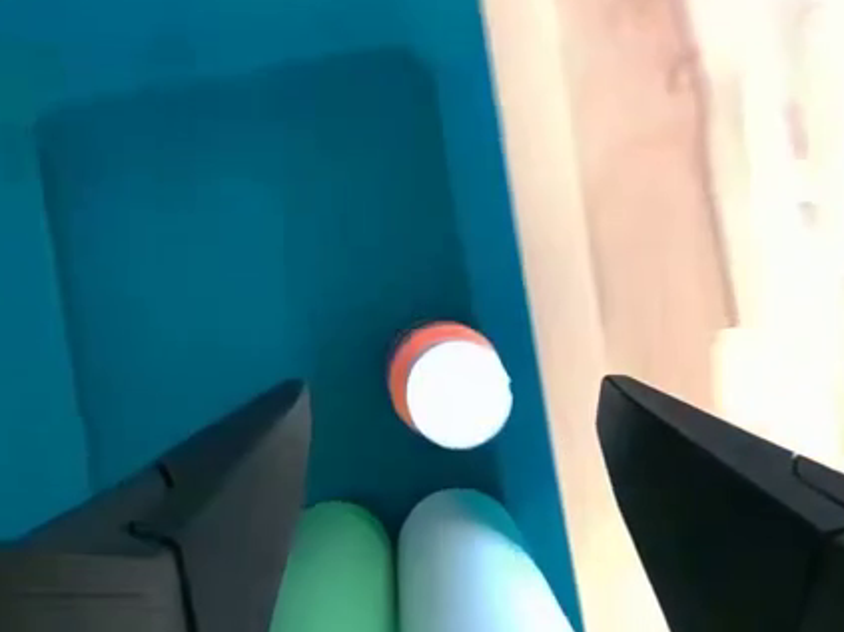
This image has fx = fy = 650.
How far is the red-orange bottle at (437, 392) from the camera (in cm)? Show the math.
True size ≈ 2.9 cm
Edges: (398, 412), (500, 361)
Size in the image = sqrt((500 - 398)^2 + (412 - 361)^2) = 114 px
Depth = focal length * true size / size in the image = 650 * 2.9 / 114 = 16.5 cm
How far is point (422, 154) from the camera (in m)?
0.264
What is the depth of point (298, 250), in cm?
26.4
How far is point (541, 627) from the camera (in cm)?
15.2
